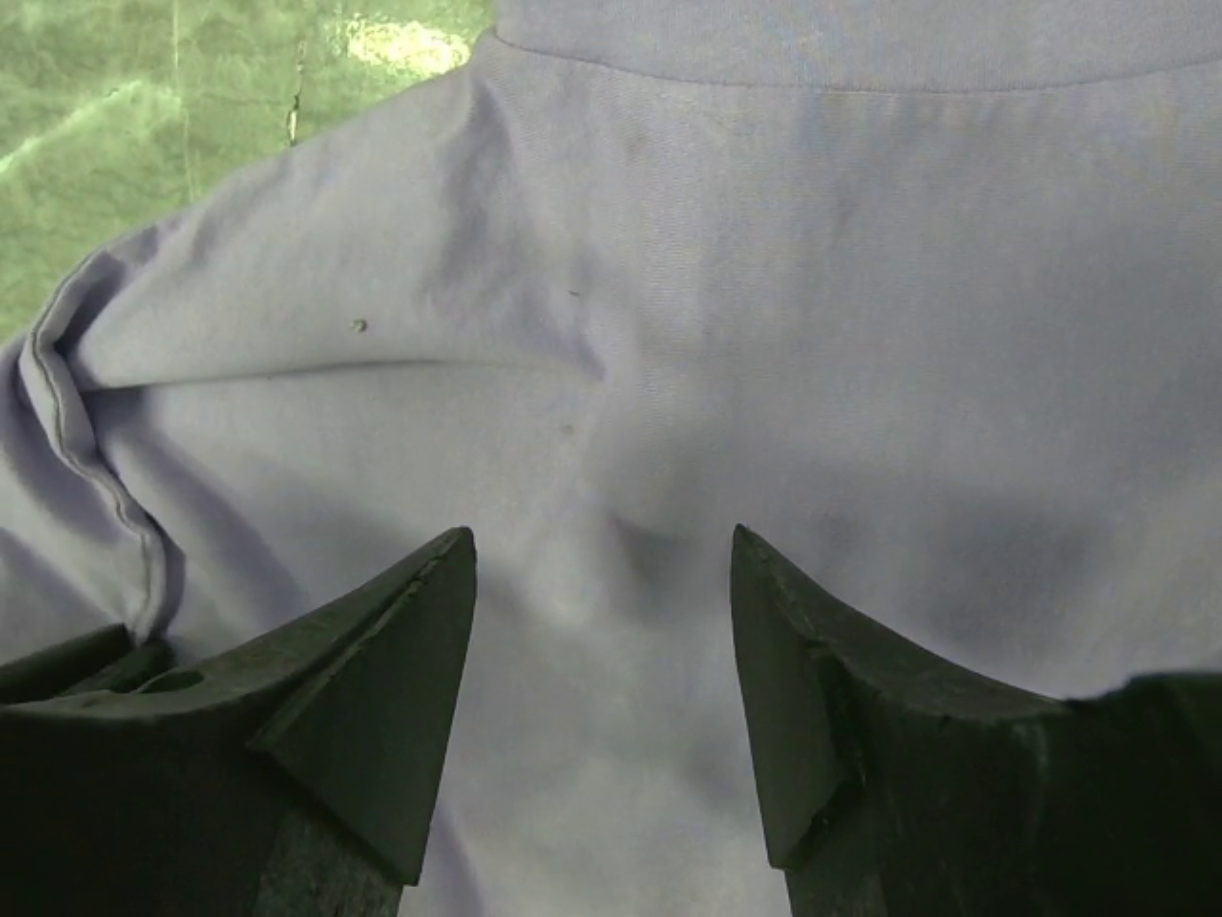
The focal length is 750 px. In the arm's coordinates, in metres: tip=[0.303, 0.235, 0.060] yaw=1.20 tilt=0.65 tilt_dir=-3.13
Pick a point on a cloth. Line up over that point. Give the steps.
Cloth: at (846, 277)
Where the gripper would land: (655, 479)
Offset right in the picture ≈ 0.042 m
Offset up in the picture ≈ 0.051 m
Picture right, in the arm's axes = (cos(yaw), sin(yaw)) = (cos(1.20), sin(1.20)) = (0.362, 0.932)
Picture up, in the arm's axes = (-sin(yaw), cos(yaw)) = (-0.932, 0.362)
Move = offset right × picture right + offset up × picture up = 0.042 × (0.362, 0.932) + 0.051 × (-0.932, 0.362) = (-0.032, 0.058) m
New position = tip + move = (0.303, 0.235) + (-0.032, 0.058) = (0.271, 0.293) m
Length of the move = √((-0.032)² + 0.058²) = 0.066 m
Already lined up (within 0.02 m)? 0.066 ≥ 0.02, so no
